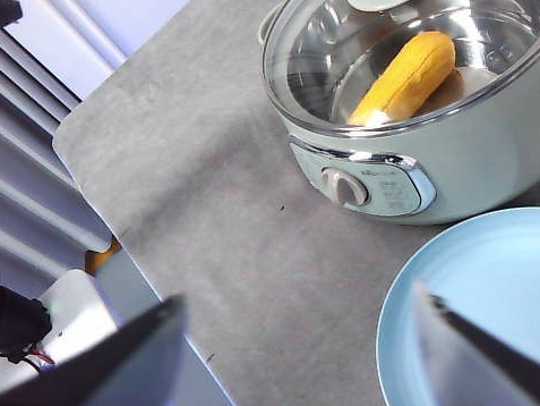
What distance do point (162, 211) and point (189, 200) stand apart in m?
0.037

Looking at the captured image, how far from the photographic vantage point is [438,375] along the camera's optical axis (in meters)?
0.113

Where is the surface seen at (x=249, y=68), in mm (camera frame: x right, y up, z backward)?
(-27, 178, -681)

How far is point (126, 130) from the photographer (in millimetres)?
736

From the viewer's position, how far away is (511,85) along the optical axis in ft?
0.987

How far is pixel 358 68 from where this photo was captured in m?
0.493

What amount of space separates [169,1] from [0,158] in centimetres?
63.8

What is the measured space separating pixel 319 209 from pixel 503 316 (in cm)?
19.7

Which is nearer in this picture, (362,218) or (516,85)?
(516,85)

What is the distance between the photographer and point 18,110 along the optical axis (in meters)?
1.416

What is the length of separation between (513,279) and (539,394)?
1.019 feet

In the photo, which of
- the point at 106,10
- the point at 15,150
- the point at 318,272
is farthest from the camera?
the point at 15,150

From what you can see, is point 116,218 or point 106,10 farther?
point 106,10

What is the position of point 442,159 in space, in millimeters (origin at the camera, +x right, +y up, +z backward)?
(115, 29, -334)

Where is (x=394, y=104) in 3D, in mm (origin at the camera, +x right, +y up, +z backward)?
(101, 80, -411)

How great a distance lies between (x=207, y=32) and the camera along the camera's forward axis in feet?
2.581

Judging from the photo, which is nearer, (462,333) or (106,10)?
(462,333)

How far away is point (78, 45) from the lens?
1.367 m

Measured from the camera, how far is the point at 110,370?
9.0 centimetres

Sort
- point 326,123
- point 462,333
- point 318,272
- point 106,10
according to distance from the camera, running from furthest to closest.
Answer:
1. point 106,10
2. point 318,272
3. point 326,123
4. point 462,333

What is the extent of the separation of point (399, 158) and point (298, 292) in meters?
0.170

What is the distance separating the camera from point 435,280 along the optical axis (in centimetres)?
38.6

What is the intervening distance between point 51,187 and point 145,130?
1006mm
